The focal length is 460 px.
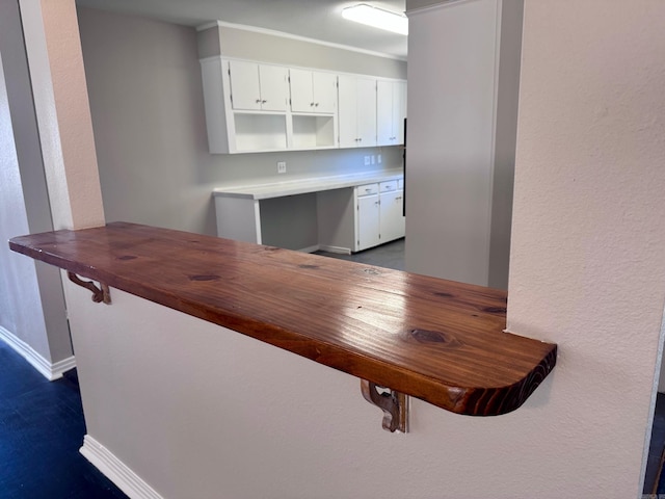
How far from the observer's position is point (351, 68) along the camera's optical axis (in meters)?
5.25

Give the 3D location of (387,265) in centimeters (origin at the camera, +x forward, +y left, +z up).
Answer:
(484, -57, -17)

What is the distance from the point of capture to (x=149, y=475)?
167cm

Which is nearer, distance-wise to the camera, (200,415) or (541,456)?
(541,456)

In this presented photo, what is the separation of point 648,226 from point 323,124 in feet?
16.0

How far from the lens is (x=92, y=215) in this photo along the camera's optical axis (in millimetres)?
1717

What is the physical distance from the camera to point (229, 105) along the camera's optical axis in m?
3.96

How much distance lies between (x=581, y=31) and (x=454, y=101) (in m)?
2.03

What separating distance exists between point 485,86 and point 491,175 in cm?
45

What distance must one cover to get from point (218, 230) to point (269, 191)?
0.64 metres

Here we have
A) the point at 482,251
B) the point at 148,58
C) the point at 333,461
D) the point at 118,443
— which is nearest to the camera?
the point at 333,461

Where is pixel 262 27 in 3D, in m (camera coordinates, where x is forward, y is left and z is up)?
(4.08, 0.62, 1.97)

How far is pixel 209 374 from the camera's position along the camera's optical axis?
1264mm

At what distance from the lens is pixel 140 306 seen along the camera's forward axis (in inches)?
56.3

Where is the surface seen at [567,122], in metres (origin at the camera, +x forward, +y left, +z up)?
(0.58, -0.30, 0.16)

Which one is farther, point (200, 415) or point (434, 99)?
point (434, 99)

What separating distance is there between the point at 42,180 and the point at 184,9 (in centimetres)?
176

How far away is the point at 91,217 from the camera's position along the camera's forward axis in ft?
5.62

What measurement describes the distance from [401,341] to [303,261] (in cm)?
54

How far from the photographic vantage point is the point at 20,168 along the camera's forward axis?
2.40 m

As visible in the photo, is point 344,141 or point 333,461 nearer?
point 333,461

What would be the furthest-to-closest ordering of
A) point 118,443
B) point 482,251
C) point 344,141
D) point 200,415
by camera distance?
point 344,141
point 482,251
point 118,443
point 200,415

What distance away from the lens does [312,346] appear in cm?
70
